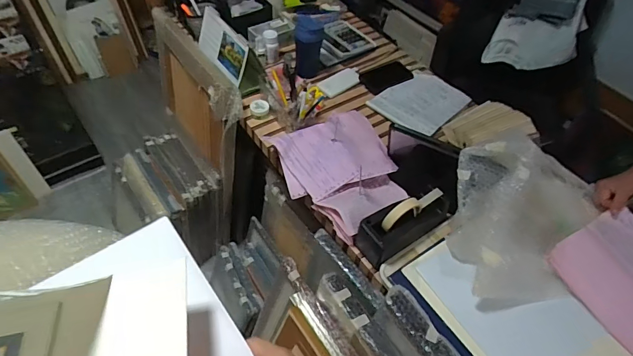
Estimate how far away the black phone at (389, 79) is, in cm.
120.5
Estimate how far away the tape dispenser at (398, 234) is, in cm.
81.6
